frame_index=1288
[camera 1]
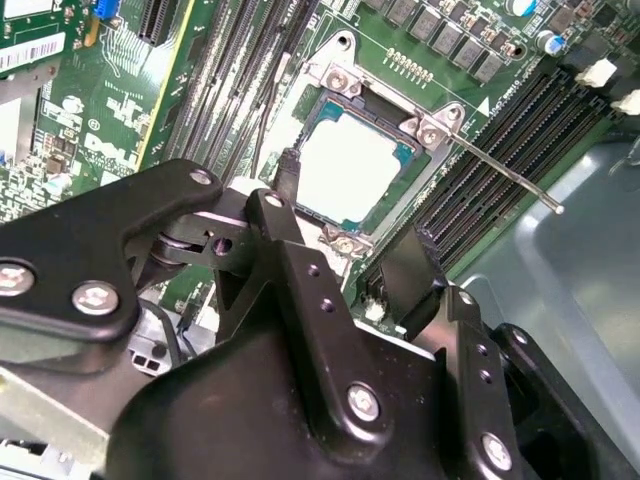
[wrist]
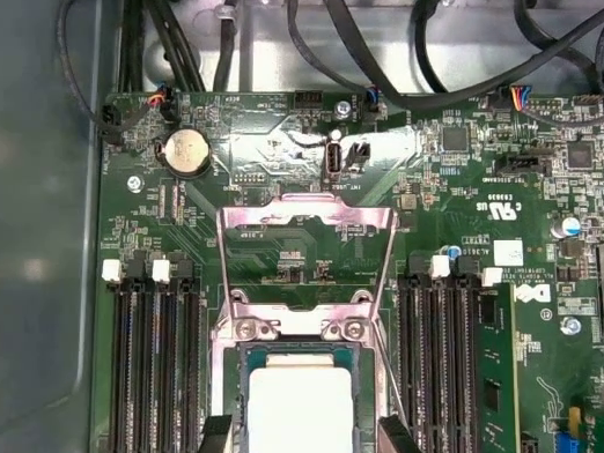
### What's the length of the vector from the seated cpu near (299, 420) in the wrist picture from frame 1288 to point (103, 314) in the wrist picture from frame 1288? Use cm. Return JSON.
{"result_cm": 9.5}

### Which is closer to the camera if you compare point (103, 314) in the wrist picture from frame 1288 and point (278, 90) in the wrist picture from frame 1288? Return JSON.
{"result": "point (103, 314) in the wrist picture from frame 1288"}

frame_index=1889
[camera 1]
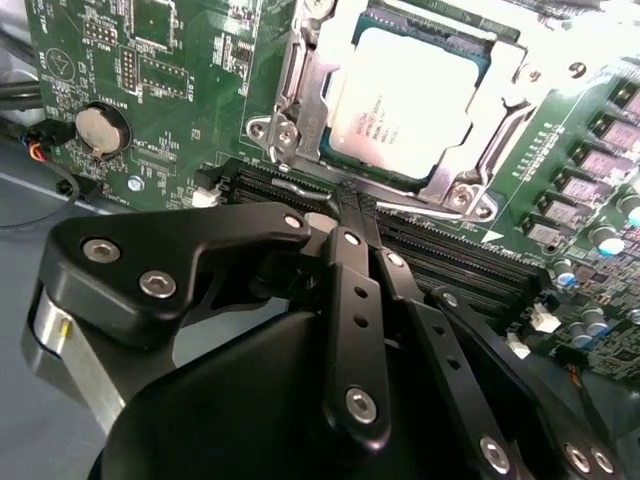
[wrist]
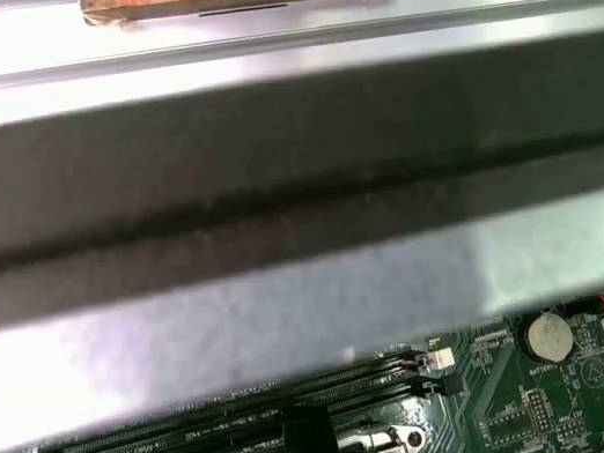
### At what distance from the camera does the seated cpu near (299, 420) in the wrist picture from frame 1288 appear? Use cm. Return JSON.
{"result_cm": 18.7}

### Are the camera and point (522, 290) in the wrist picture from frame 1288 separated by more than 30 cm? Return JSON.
{"result": false}

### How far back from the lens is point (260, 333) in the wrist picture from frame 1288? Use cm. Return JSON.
{"result_cm": 19.5}

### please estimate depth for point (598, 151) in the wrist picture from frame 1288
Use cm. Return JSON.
{"result_cm": 22.0}

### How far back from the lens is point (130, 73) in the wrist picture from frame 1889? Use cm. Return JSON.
{"result_cm": 21.0}

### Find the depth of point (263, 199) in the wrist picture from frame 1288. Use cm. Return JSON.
{"result_cm": 20.8}

